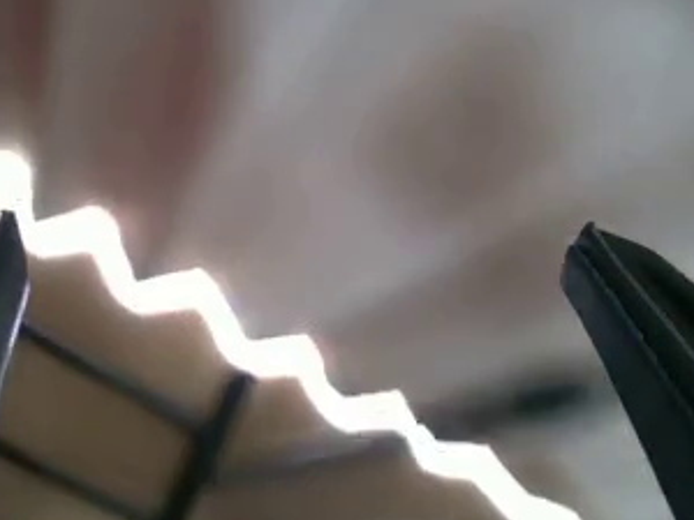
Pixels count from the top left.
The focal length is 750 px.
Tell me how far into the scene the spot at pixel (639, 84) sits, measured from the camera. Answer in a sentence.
The estimated depth of the spot at pixel (639, 84) from the camera is 58.1 cm.
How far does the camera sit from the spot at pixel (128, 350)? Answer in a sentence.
The camera is separated from the spot at pixel (128, 350) by 108.1 cm.
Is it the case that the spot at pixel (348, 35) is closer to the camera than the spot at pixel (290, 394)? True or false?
true
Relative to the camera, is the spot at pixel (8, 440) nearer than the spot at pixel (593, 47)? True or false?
false
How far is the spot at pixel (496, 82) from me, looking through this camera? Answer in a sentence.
Along the camera's viewing axis, the spot at pixel (496, 82) is 61.8 cm out.
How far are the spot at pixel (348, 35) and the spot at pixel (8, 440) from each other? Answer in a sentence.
The spot at pixel (8, 440) lies at a distance from the spot at pixel (348, 35) of about 71.8 cm.
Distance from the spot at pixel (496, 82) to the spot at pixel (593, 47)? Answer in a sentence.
The direct distance between the spot at pixel (593, 47) and the spot at pixel (496, 82) works out to 7.9 cm.
